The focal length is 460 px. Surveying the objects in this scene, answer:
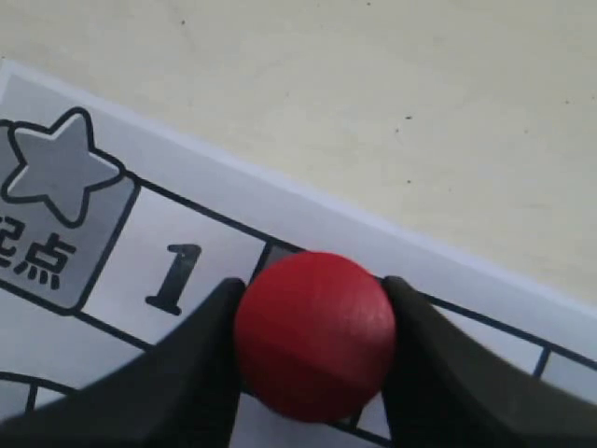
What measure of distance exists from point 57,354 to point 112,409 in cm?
10.3

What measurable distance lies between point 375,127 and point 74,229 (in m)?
0.106

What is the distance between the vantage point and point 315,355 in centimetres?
9.4

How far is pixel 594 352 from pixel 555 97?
8.5 cm

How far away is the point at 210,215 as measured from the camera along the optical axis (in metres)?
0.153

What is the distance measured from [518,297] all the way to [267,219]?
8.5cm

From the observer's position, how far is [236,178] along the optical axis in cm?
15.4

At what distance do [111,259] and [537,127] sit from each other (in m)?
0.149

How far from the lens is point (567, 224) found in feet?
0.502

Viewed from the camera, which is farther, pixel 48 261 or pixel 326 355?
pixel 48 261

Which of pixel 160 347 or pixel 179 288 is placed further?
pixel 179 288

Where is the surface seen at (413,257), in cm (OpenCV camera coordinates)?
(3.8, 1.7, 15.1)

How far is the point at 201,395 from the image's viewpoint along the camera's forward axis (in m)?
0.073

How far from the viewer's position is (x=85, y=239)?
15.1 centimetres

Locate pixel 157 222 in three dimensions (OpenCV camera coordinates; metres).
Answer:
(-0.046, 0.006, 0.152)

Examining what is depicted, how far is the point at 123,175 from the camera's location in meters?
0.154

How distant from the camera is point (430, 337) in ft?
0.281

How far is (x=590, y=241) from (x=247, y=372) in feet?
0.401

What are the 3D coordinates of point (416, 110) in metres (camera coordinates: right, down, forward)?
(0.041, -0.032, 0.158)

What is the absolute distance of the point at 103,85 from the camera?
158 mm

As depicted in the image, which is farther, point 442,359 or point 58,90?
point 58,90
